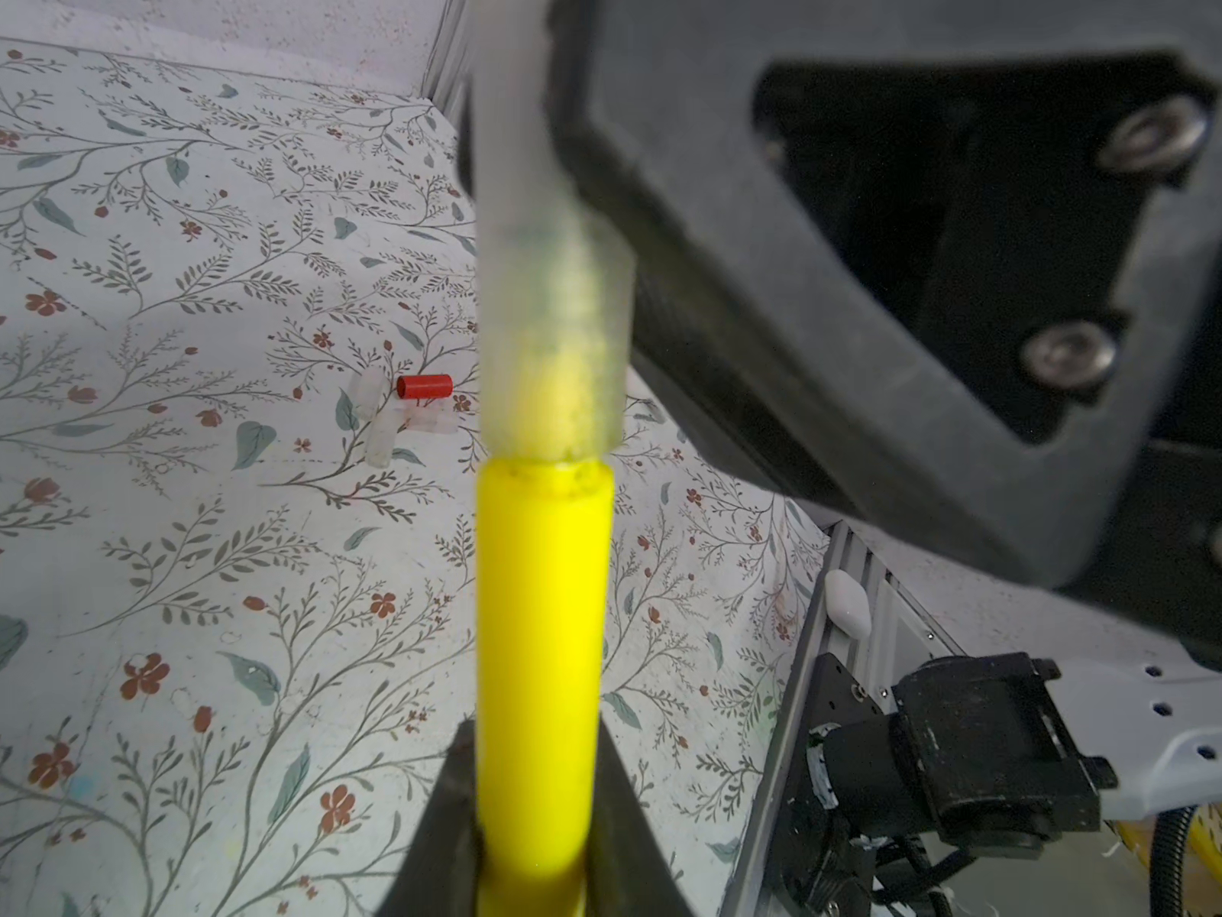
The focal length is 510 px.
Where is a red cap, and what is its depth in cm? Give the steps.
Pixel: (413, 387)
Edges: (395, 388), (453, 386)
Span in the image = sqrt((453 - 395)**2 + (388 - 386)**2) = 58 px
Real span ~ 4.1 cm
Depth = focal length * real span / span in the image = 510 * 4.1 / 58 = 36.1 cm
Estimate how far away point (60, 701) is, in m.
0.198
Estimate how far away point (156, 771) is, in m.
0.202
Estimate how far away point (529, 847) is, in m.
0.064
